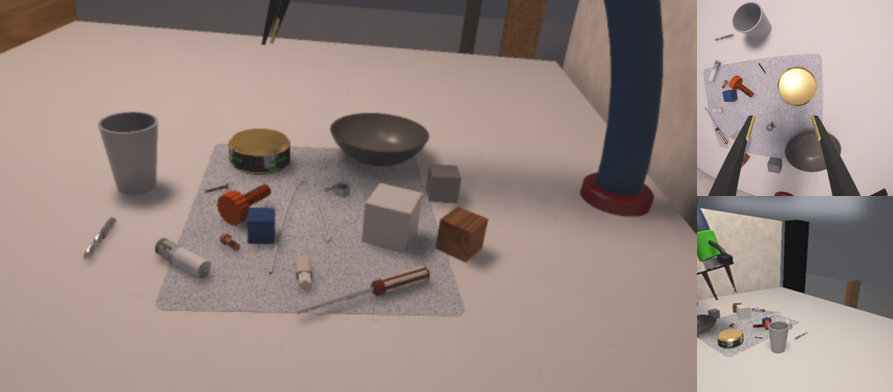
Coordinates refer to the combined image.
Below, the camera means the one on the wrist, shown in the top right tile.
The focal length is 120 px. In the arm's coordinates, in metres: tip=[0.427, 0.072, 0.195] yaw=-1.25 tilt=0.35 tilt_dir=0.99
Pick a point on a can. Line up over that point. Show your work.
Can: pixel (797, 86)
Going straight down, the gripper lands at: (797, 92)
Offset right in the image ≈ -0.001 m
Offset up in the image ≈ 0.013 m
Image right, in the arm's axes = (cos(yaw), sin(yaw)) = (cos(-1.25), sin(-1.25)) = (0.315, -0.949)
Image up, in the arm's axes = (-sin(yaw), cos(yaw)) = (0.949, 0.315)
Move = offset right × image right + offset up × image up = -0.001 × (0.315, -0.949) + 0.013 × (0.949, 0.315) = (0.012, 0.005) m
New position = tip + move = (0.427, 0.072) + (0.012, 0.005) = (0.439, 0.077) m
Distance to move = √(0.012² + 0.005²) = 0.013 m
Already lined up (within 0.02 m)? 0.013 < 0.02, so yes
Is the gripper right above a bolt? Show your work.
Bolt: pixel (762, 68)
Going straight down, the gripper lands at: (797, 92)
Offset right in the image ≈ -0.090 m
Offset up in the image ≈ 0.049 m
Image right, in the arm's axes = (cos(yaw), sin(yaw)) = (cos(-1.25), sin(-1.25)) = (0.315, -0.949)
Image up, in the arm's axes = (-sin(yaw), cos(yaw)) = (0.949, 0.315)
Move = offset right × image right + offset up × image up = -0.090 × (0.315, -0.949) + 0.049 × (0.949, 0.315) = (0.018, 0.101) m
New position = tip + move = (0.427, 0.072) + (0.018, 0.101) = (0.445, 0.173) m
Distance to move = √(0.018² + 0.101²) = 0.103 m
Lined up (within 0.02 m)? 0.103 ≥ 0.02, so no
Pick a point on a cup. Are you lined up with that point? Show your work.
Cup: pixel (750, 19)
Going straight down, the gripper lands at: (797, 92)
Offset right in the image ≈ -0.112 m
Offset up in the image ≈ 0.170 m
Image right, in the arm's axes = (cos(yaw), sin(yaw)) = (cos(-1.25), sin(-1.25)) = (0.315, -0.949)
Image up, in the arm's axes = (-sin(yaw), cos(yaw)) = (0.949, 0.315)
Move = offset right × image right + offset up × image up = -0.112 × (0.315, -0.949) + 0.170 × (0.949, 0.315) = (0.126, 0.160) m
New position = tip + move = (0.427, 0.072) + (0.126, 0.160) = (0.553, 0.232) m
Distance to move = √(0.126² + 0.160²) = 0.204 m
Lined up (within 0.02 m)? 0.204 ≥ 0.02, so no
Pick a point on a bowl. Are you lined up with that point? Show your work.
Bowl: pixel (807, 151)
Going straight down, the gripper lands at: (797, 92)
Offset right in the image ≈ 0.033 m
Offset up in the image ≈ -0.179 m
Image right, in the arm's axes = (cos(yaw), sin(yaw)) = (cos(-1.25), sin(-1.25)) = (0.315, -0.949)
Image up, in the arm's axes = (-sin(yaw), cos(yaw)) = (0.949, 0.315)
Move = offset right × image right + offset up × image up = 0.033 × (0.315, -0.949) + (-0.179) × (0.949, 0.315) = (-0.159, -0.088) m
New position = tip + move = (0.427, 0.072) + (-0.159, -0.088) = (0.268, -0.016) m
Distance to move = √((-0.159)² + (-0.088)²) = 0.182 m
Lined up (within 0.02 m)? 0.182 ≥ 0.02, so no
